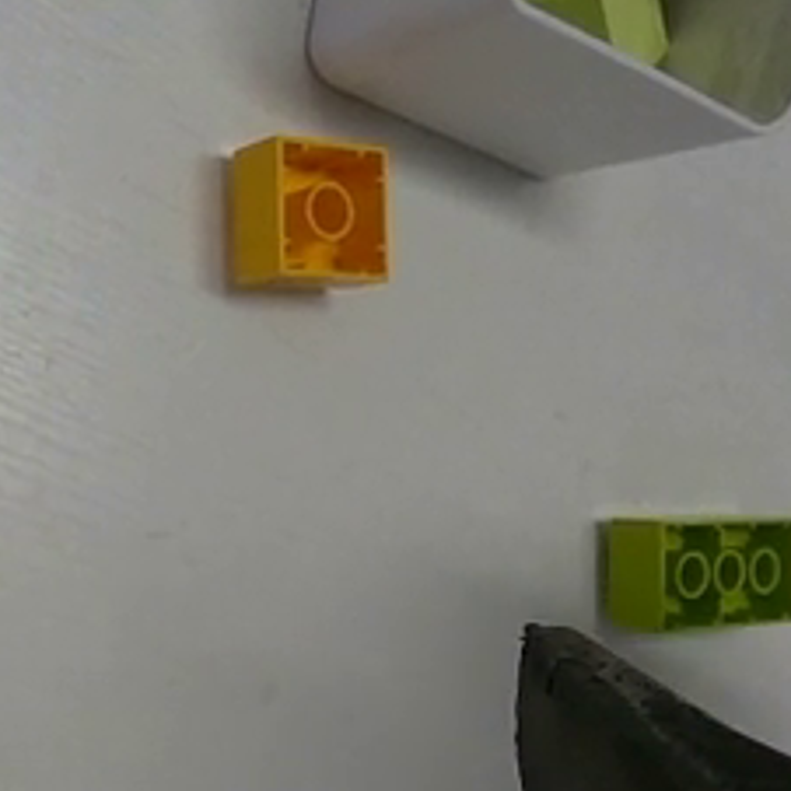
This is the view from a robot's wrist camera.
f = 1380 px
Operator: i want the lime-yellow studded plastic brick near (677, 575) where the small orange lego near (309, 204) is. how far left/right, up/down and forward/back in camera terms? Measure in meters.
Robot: 0.107 to the left, 0.089 up, 0.065 back
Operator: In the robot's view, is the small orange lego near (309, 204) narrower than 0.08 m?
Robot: yes
